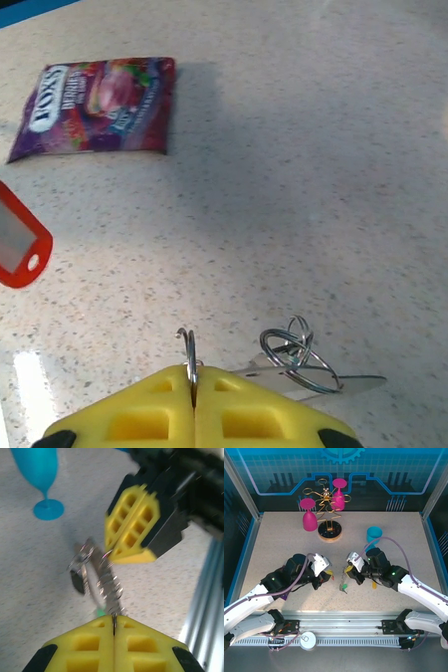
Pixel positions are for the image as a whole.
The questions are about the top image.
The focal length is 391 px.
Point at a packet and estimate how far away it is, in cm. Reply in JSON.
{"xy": [94, 104], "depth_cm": 38.8}
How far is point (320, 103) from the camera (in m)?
0.397
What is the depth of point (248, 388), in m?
0.078
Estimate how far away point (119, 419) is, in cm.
7.1
